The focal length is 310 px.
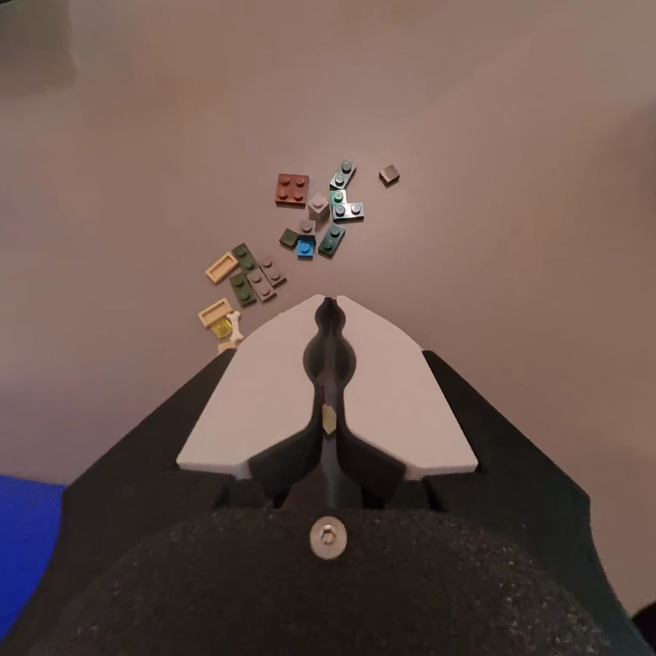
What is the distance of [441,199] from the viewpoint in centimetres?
16.2

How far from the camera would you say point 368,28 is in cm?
17.9

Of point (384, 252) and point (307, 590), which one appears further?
point (384, 252)

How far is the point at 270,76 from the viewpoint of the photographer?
17.7 cm

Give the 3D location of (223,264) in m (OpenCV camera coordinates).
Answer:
(-0.054, -0.033, 0.161)

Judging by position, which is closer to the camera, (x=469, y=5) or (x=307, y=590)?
(x=307, y=590)

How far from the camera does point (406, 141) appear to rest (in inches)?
6.60

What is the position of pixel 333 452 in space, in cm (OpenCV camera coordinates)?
(0.3, 5.7, 14.7)

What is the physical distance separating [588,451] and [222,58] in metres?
0.281

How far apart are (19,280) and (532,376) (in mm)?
263

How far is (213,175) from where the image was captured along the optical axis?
0.559ft

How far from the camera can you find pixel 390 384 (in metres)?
0.083

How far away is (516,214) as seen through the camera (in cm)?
15.8

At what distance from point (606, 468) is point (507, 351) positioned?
0.213 feet

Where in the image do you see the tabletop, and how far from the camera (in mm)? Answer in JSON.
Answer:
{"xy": [485, 271], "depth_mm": 155}

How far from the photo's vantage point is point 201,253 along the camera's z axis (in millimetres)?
164

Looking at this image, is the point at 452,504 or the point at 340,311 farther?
the point at 340,311

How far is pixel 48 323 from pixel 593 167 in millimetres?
293
